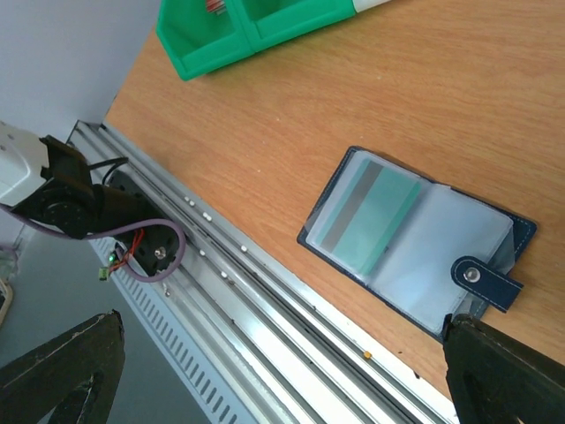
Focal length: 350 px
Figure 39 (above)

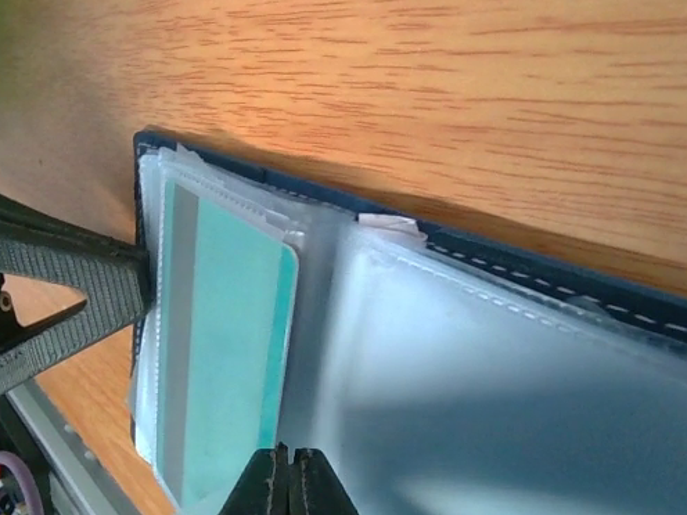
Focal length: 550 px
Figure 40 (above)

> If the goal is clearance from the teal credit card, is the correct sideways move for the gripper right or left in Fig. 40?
right
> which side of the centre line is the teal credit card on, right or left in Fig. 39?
right
